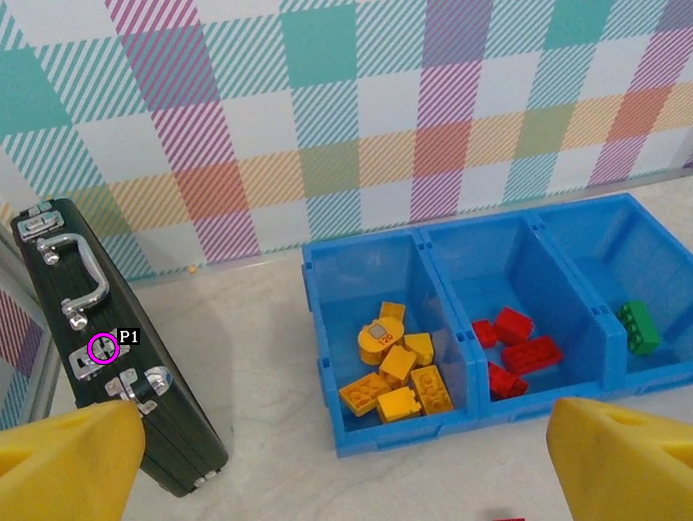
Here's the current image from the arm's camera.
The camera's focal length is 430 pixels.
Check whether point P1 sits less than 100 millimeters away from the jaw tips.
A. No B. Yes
A. No
